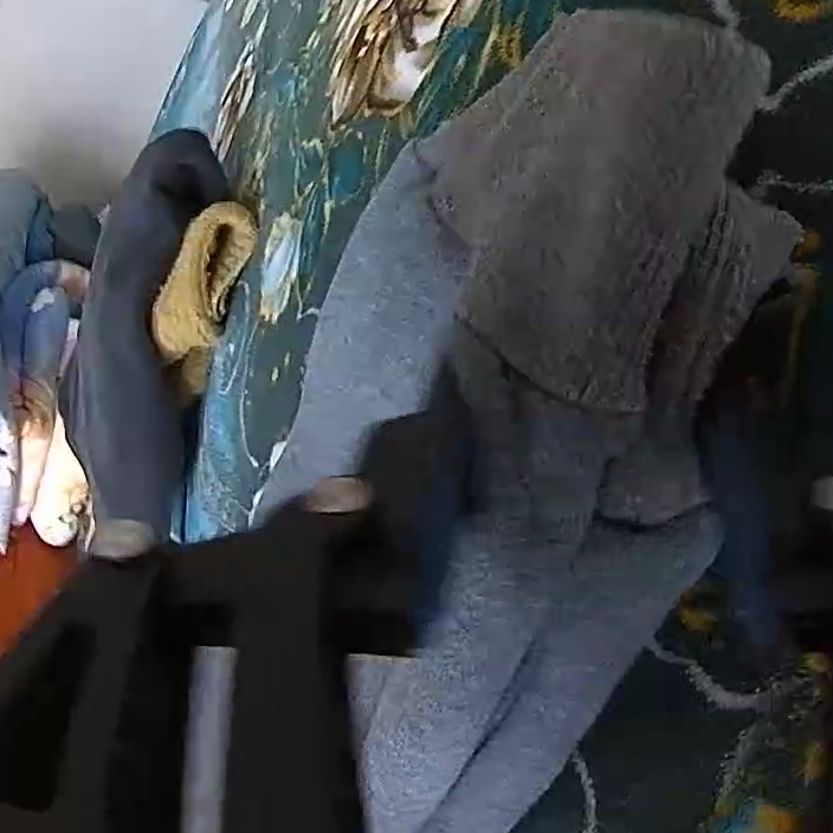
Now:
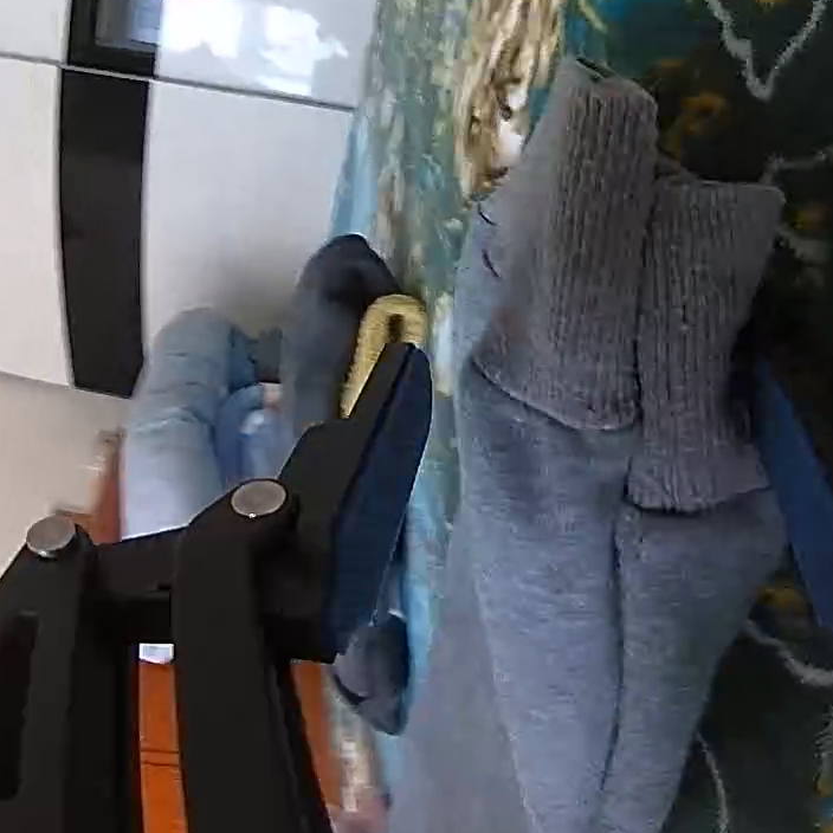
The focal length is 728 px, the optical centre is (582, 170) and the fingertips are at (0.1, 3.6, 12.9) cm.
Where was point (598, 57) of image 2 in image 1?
[549, 16]
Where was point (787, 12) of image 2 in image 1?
[814, 33]
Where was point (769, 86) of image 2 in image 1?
[776, 101]
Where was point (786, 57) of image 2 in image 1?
[804, 77]
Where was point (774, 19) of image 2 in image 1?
[795, 36]
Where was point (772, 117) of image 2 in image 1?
[773, 132]
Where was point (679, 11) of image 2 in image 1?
out of view
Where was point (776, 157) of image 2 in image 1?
[773, 174]
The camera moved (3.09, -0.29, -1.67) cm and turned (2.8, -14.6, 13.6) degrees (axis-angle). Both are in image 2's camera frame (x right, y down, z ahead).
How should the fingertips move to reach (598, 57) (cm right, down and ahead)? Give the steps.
Match in image 1: (549, 16)
Lens distortion: small
Without the rotation = (549, 16) rotated by (-2.8, 14.6, -13.6) degrees = (703, 41)
Shift in x = 703 - 598 = 105 px
Pixels from centre = 703 - 582 = 121 px
Depth = (focal length · move right - pixels from centre · move ahead) / shift = (728 · 3.09 - 121 · (-1.67)) / 105 = (2249.52 - (-202.07)) / 105 = 2451.59 / 105 = 23.3 cm
Right of the camera = (x - centre x) · depth / focal length = (598 - 582) · 23.3 / 728 = 0.5 cm
Down from the camera = (y - centre y) · depth / focal length = (57 - 170) · 23.3 / 728 = -3.6 cm
From the fingertips = (right, down, depth) - fingertips = (0.5, -3.6, 23.3) - (0.1, 3.6, 12.9) = (0.4, -7.2, 10.4) cm
Between the fingers? no
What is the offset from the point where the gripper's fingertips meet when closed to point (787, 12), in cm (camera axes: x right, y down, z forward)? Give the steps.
Match in image 1: (814, 33)
Lens distortion: small
Without the rotation = (814, 33) rotated by (-2.8, 14.6, -13.6) degrees = (995, -24)
Shift in x = 995 - 787 = 208 px
Pixels from centre = 995 - 582 = 413 px
Depth = (focal length · move right - pixels from centre · move ahead) / shift = (728 · 3.09 - 413 · (-1.67)) / 208 = (2249.52 - (-689.71)) / 208 = 2939.23 / 208 = 14.1 cm
Right of the camera ≈ 4.2 cm
Down from the camera ≈ -3.2 cm
From the fingertips = (right, down, depth) - fingertips = (4.2, -3.2, 14.1) - (0.1, 3.6, 12.9) = (4.1, -6.8, 1.2) cm
Between the fingers? no
